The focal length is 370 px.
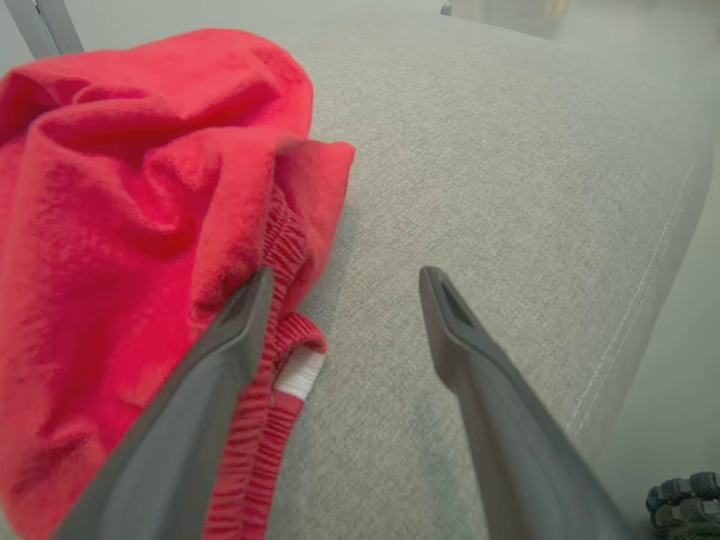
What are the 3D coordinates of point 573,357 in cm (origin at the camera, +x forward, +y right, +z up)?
(16.6, 9.4, -3.8)

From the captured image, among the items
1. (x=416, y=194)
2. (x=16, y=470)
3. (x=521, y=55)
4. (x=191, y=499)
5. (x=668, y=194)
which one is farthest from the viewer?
(x=521, y=55)

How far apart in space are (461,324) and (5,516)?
141 millimetres

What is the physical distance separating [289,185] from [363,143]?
0.427ft

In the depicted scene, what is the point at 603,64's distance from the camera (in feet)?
1.221

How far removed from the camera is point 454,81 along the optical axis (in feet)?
1.057

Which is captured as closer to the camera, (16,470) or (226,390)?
(226,390)

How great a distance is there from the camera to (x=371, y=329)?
160 mm

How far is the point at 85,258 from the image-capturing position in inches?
4.20

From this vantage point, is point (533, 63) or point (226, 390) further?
point (533, 63)

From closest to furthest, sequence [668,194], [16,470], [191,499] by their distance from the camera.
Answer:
[191,499], [16,470], [668,194]

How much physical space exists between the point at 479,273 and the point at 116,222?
0.157 metres

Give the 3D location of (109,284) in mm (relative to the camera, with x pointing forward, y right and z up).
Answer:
(112, -81, -5)

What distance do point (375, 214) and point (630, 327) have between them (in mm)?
136

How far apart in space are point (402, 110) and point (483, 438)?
263 millimetres

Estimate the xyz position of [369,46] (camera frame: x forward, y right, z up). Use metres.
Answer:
(0.375, 0.010, 0.235)

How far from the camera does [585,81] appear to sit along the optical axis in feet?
1.118

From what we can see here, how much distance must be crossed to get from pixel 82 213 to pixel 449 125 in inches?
9.45

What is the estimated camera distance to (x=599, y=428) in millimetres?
153

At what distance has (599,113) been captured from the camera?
0.304 metres

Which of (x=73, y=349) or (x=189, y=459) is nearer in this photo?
(x=189, y=459)

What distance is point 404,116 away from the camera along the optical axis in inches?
10.84

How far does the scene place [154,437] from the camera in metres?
0.060
